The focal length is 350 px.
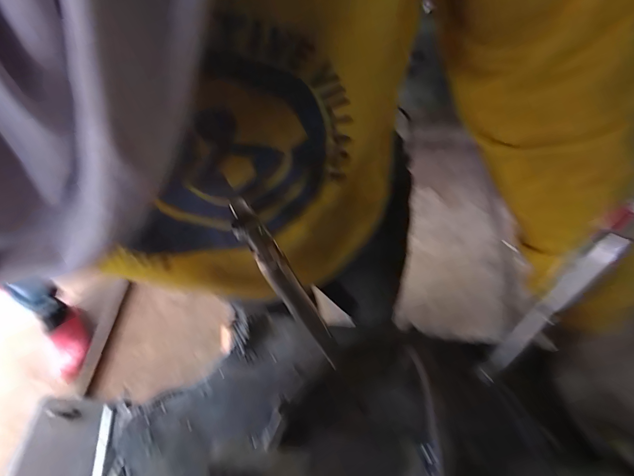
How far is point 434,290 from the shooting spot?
1.249 meters

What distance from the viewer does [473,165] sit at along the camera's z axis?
4.768 ft

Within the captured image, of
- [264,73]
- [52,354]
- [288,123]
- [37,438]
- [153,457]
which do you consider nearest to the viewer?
[264,73]

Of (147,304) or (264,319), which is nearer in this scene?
(264,319)

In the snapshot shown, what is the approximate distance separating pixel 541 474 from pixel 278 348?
23.0cm

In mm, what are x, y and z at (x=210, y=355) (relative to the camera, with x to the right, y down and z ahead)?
(-345, 381, 1158)

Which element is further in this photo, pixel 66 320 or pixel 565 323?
pixel 66 320

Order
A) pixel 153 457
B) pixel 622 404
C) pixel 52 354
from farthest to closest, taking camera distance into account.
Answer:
pixel 52 354 → pixel 153 457 → pixel 622 404

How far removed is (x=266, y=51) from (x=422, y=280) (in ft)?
3.977

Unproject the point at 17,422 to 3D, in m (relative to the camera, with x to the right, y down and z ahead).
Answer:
(-0.887, 0.543, 1.063)

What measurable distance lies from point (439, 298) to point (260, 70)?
1.198 metres

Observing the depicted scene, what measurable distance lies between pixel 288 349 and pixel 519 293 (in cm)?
112.9

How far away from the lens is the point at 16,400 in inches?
43.02

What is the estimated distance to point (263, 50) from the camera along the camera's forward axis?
0.152 meters

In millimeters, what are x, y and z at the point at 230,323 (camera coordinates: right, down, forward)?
(-154, 151, 634)

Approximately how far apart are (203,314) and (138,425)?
3.110 ft

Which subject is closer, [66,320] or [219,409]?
[219,409]

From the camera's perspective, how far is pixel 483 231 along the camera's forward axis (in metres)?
1.376

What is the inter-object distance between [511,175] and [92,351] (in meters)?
1.331

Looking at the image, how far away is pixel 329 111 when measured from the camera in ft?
0.653

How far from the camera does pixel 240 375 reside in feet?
1.052

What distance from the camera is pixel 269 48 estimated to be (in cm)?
15.2

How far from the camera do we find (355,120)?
8.14 inches
